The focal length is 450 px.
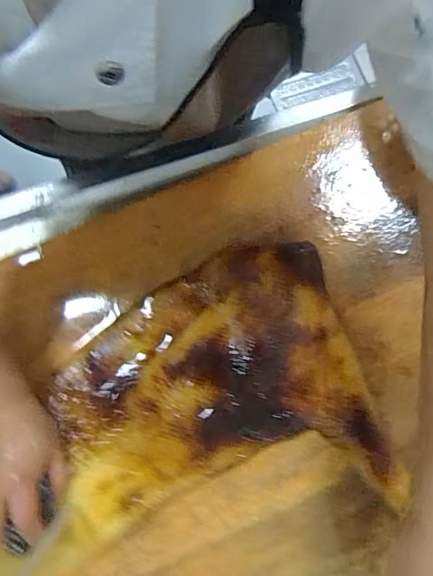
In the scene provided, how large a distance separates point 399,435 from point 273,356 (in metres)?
0.14

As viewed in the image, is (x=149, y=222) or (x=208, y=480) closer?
(x=208, y=480)

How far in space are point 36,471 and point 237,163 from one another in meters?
0.37

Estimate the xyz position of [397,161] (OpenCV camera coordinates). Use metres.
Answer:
(0.209, -0.146, 0.513)

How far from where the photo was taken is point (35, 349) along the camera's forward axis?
459 millimetres

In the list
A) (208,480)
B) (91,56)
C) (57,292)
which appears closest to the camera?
(91,56)

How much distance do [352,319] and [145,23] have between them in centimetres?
36.4

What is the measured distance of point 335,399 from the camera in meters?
0.44

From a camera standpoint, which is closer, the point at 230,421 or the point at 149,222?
the point at 230,421

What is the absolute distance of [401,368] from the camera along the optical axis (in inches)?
17.86

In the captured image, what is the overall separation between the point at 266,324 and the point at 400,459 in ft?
0.59

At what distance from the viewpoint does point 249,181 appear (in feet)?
1.64

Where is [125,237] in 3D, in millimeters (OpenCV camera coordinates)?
(-99, -55, 483)

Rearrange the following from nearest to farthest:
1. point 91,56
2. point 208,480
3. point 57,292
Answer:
point 91,56
point 208,480
point 57,292

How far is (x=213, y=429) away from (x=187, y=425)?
0.03 meters

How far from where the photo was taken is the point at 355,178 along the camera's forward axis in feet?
1.60

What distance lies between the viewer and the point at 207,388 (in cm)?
44.3

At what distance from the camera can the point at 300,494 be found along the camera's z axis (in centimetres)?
43.2

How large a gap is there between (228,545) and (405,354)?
0.837 feet

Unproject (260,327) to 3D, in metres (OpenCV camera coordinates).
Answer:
(0.044, 0.039, 0.448)

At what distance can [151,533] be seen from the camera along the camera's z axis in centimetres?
42.0

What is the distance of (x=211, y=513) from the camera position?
1.393 feet
